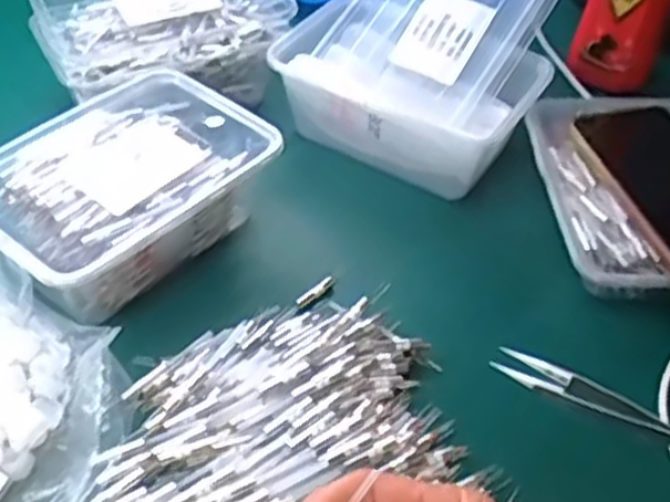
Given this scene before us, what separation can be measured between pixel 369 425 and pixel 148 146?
0.22 m

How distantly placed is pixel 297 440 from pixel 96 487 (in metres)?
0.10

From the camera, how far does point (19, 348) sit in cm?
44.8

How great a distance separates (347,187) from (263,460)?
23.1cm

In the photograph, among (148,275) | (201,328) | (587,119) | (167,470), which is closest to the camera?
(167,470)

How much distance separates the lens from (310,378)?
1.406 feet

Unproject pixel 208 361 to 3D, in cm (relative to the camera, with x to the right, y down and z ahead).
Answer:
(-6.7, 5.9, 44.6)

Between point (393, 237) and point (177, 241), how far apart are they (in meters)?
0.16

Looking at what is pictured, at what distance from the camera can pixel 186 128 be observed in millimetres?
515

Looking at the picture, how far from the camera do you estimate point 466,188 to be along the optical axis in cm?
56.9

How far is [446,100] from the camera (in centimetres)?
59.4

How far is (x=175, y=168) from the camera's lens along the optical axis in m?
0.49

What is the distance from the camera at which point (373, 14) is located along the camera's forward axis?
24.57 inches

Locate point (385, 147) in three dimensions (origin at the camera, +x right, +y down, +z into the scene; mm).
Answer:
(34, -70, 569)

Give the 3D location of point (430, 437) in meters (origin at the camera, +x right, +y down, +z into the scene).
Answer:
(0.048, 0.095, 0.429)

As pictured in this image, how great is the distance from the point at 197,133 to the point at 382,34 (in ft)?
0.62

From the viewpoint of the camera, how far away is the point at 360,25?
0.62 m

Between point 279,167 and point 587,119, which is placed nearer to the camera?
point 279,167

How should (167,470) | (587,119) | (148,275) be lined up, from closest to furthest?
(167,470) → (148,275) → (587,119)

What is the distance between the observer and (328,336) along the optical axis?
0.45m

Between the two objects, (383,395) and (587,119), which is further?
(587,119)

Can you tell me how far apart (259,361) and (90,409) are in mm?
90

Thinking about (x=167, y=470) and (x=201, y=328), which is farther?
(x=201, y=328)
